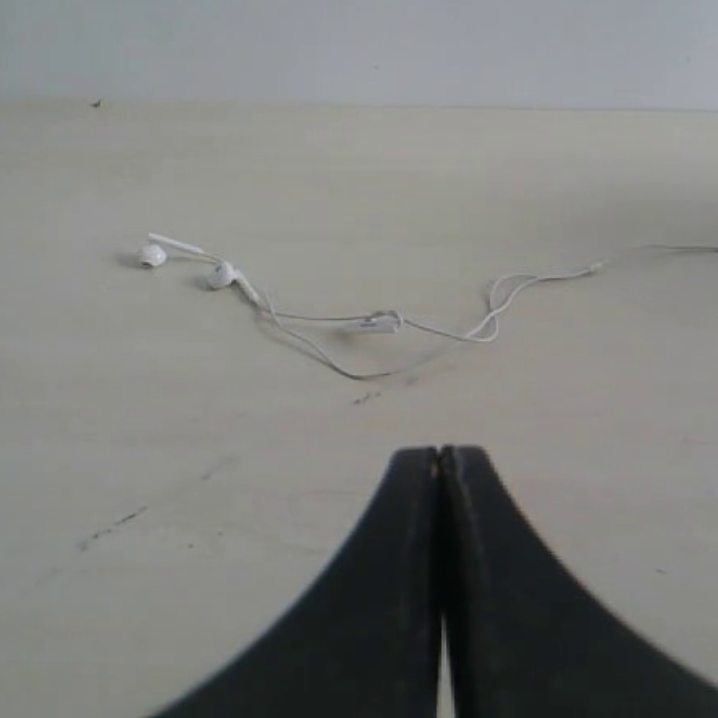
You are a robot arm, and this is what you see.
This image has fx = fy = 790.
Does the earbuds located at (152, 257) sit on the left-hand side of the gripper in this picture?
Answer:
Yep.
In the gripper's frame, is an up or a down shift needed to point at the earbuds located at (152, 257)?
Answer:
It's down.
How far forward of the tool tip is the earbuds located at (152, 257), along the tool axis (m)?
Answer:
Something like 0.341 m.
